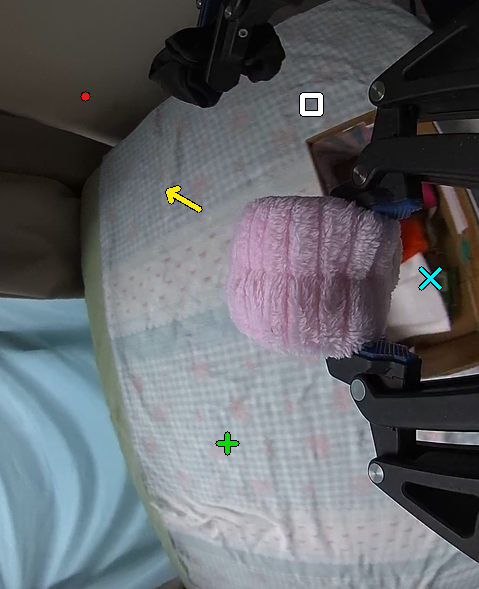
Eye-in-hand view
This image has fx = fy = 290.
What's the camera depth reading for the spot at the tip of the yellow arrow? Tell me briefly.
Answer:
About 584 millimeters from the camera.
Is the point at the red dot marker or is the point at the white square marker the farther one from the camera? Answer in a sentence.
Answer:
That's the point at the red dot marker.
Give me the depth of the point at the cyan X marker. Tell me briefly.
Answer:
Around 285 millimeters.
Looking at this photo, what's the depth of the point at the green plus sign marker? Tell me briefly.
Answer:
505 millimeters from the camera.
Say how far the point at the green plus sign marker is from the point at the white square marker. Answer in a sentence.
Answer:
The distance is about 645 millimeters.
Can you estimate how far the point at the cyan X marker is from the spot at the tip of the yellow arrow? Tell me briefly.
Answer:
Straight line: 526 millimeters.
